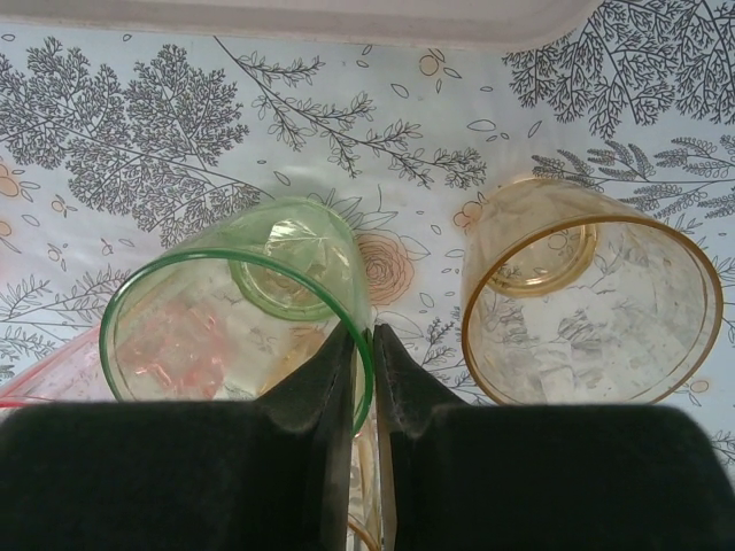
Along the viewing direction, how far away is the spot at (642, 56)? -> 167 mm.
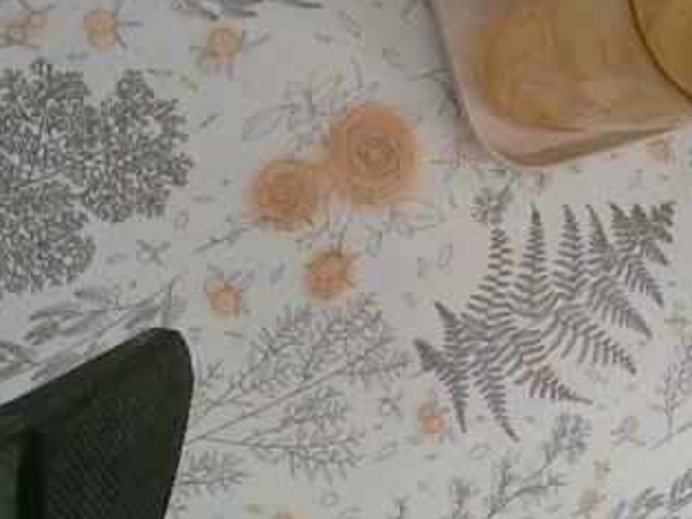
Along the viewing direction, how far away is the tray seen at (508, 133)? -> 394 mm.
